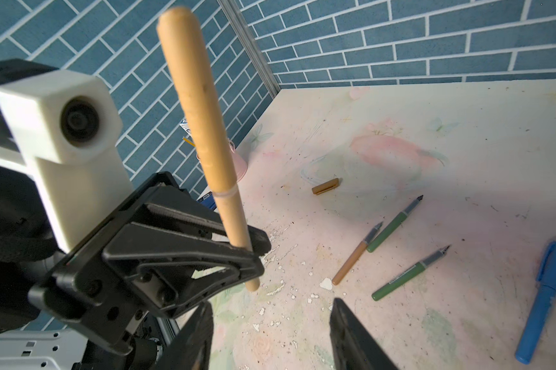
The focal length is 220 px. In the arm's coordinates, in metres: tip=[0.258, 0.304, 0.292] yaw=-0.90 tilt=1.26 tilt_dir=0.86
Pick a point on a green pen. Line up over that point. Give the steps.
Green pen: at (421, 265)
Spot straight below the gripper: (376, 369)
Gap right in the picture ~ 0.093 m
Gap up in the picture ~ 0.103 m
Picture right, in the arm's axes = (cos(yaw), sin(yaw)) = (cos(-0.90), sin(-0.90)) = (0.622, -0.783)
Picture up, in the arm's axes = (-sin(yaw), cos(yaw)) = (0.783, 0.622)
Move = gap right * picture right + gap up * picture up = 0.093 * (0.622, -0.783) + 0.103 * (0.783, 0.622) = (0.138, -0.009) m
Target = tip + move = (0.258, 0.304) + (0.138, -0.009) = (0.396, 0.295) m
Length of the move = sqrt(0.138**2 + (-0.009)**2) = 0.138 m
Lined up to begin with (within 0.02 m)? 0.138 >= 0.02, so no
